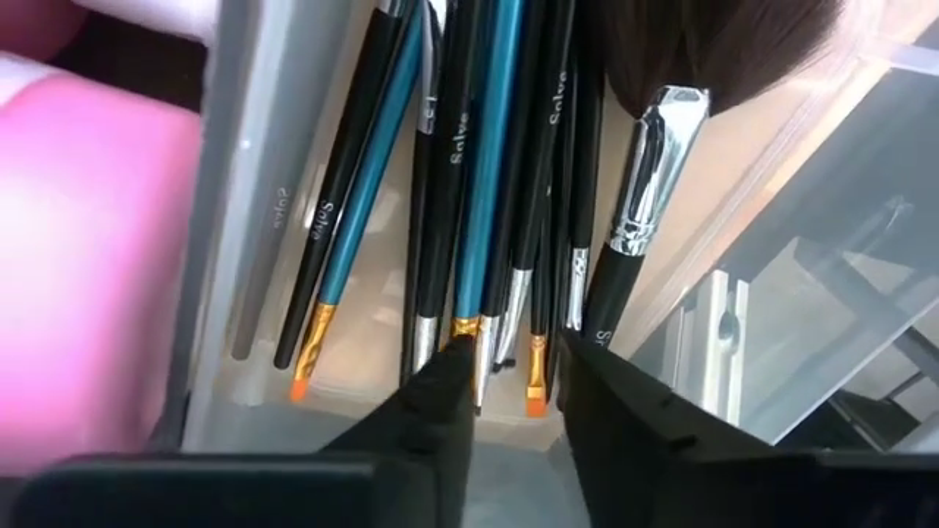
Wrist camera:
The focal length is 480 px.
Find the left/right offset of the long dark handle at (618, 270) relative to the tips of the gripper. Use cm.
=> 3.0 to the right
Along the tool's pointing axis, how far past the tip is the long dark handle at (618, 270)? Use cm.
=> 2.9
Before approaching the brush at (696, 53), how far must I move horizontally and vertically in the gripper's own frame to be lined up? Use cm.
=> 3.8 to the right / 6.4 up
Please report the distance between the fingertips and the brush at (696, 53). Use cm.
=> 7.6
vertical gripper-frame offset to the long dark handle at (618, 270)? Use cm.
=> 0.9 up
